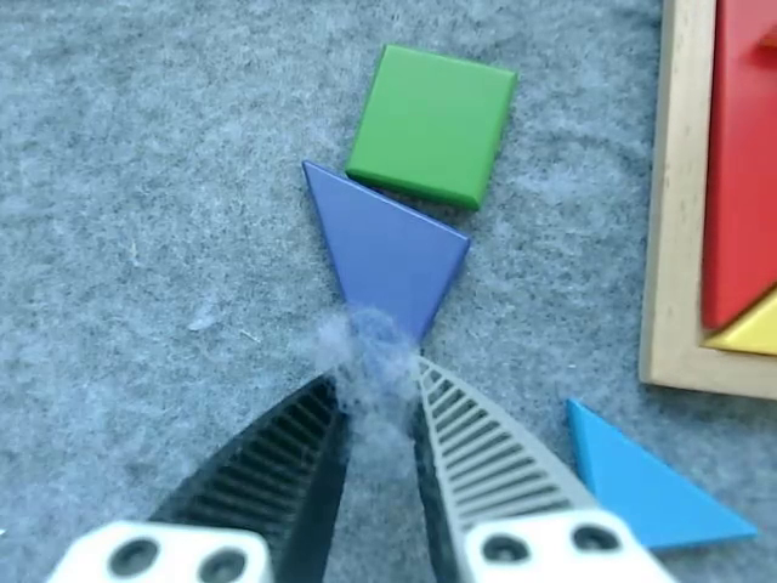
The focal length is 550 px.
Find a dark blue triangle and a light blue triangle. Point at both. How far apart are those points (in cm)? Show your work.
Dark blue triangle: pixel (386, 249), depth ≈ 13.1 cm
Light blue triangle: pixel (644, 487), depth ≈ 11.7 cm
Offset in the image plane ≈ 7.5 cm
Depth offset = 13.1 − 11.7 = 1.4 cm
Distance = √(offset in the image plane² + depth offset²) = √(7.5² + 1.4²) = 7.6 cm
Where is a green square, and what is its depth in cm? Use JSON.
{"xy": [431, 122], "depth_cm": 13.3}
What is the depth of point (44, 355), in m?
0.144
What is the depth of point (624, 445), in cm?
11.9
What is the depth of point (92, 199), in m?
0.149
